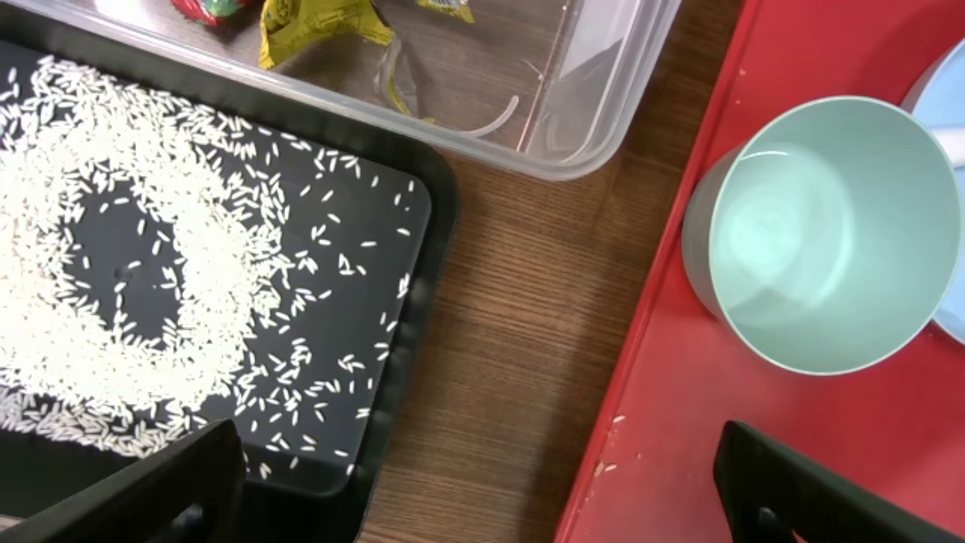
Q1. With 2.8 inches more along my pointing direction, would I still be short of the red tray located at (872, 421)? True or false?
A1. true

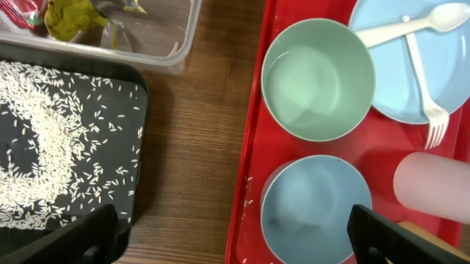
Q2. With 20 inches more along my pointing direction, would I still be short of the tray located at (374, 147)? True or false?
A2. false

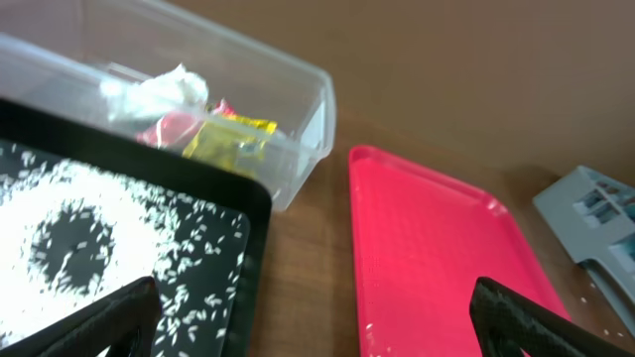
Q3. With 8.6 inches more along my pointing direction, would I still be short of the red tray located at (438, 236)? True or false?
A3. true

